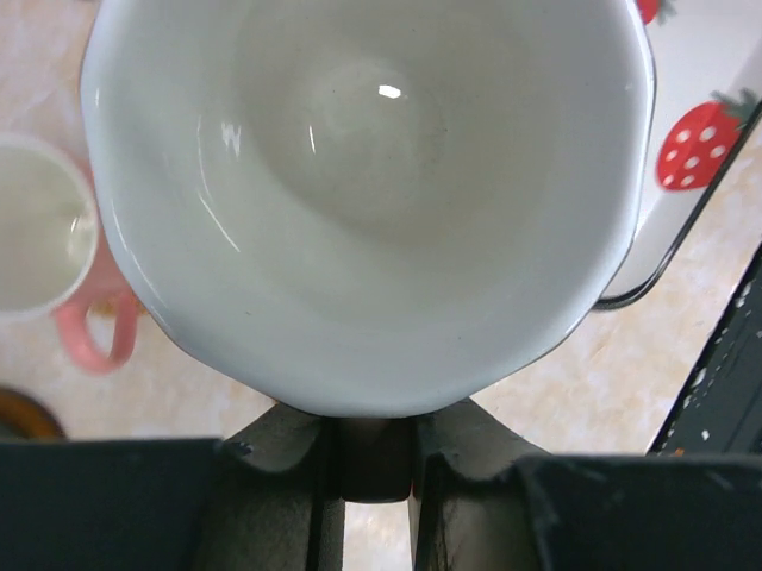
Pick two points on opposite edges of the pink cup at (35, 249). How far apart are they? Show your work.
Physical size ≈ 7.6 cm
Edges: (1, 320), (76, 164)
Size in the image = √((76 - 1)² + (320 - 164)²) = 173 px
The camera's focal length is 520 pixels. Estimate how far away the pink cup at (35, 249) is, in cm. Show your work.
Depth = focal length × physical size / size in the image = 520 × 7.6 / 173 = 22.8 cm
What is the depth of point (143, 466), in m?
0.033
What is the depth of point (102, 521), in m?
0.031
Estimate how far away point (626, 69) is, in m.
0.074
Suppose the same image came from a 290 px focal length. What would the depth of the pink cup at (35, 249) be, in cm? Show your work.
Depth = focal length × physical size / size in the image = 290 × 7.6 / 173 = 12.7 cm
